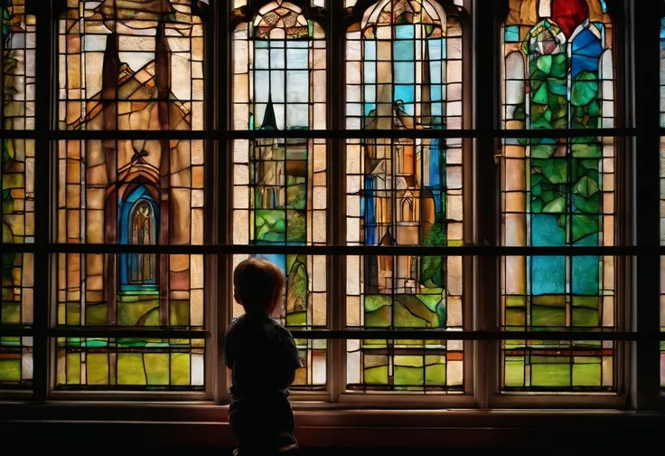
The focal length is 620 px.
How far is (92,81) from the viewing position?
274cm

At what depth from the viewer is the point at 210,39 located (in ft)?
8.85

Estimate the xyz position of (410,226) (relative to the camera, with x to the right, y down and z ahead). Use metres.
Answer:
(0.34, -0.01, 2.68)

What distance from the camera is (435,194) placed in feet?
8.81

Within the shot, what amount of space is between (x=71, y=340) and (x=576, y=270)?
2.20 m

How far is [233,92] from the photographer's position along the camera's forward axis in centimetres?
272

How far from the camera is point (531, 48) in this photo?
8.86 ft

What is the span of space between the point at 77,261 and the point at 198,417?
85 cm

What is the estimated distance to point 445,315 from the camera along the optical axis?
2.69 m

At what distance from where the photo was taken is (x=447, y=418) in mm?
2607

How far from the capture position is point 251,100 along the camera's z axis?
272cm

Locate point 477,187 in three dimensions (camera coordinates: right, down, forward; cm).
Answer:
(61, -17, 264)

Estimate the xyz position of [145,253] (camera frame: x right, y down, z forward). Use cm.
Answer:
(-81, 11, 270)

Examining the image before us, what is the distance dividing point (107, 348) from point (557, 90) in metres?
2.25

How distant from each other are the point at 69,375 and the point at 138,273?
55 centimetres

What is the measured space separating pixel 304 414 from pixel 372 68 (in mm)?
1504

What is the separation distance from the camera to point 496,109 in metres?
2.66

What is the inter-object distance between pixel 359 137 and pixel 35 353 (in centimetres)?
167
